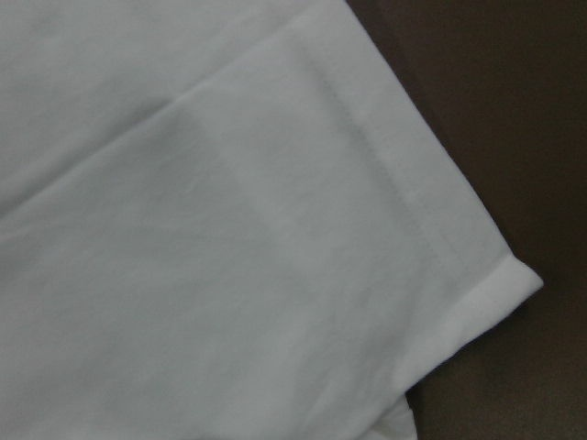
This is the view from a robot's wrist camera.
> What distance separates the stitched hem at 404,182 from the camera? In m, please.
0.15 meters
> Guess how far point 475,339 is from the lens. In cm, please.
15 centimeters
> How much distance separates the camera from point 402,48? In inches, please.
6 inches
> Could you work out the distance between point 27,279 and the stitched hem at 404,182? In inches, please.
5 inches
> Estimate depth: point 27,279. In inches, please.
5 inches
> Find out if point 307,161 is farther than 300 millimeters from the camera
no
